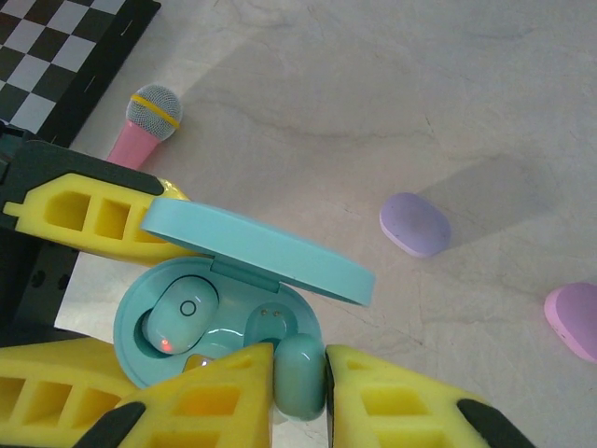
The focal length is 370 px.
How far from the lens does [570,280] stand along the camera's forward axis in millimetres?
285

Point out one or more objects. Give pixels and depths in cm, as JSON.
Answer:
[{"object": "lid", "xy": [256, 249], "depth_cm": 7.3}, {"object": "case", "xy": [131, 348], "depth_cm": 9.6}, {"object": "teal bud", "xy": [299, 385], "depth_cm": 8.4}]

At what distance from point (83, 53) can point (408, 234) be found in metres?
0.39

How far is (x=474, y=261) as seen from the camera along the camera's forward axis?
0.30 m

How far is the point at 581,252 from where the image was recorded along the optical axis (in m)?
0.29

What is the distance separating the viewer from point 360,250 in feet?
1.05

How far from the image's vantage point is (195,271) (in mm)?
102

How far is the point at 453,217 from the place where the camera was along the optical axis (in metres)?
0.32

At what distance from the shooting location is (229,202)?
1.174 feet

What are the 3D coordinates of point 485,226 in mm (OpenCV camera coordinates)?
(162, 1, 308)

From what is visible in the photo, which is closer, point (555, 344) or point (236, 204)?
point (555, 344)

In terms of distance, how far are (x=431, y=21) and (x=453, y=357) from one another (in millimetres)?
327

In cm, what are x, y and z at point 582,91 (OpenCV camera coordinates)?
(25.9, -12.1, 32.6)

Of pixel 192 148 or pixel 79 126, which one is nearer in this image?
pixel 192 148

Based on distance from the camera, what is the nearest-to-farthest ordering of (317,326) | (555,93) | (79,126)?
(317,326) < (555,93) < (79,126)

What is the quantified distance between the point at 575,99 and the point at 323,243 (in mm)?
260

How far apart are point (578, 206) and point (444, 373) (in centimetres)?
17.7

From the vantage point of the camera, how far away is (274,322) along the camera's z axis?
0.346 ft
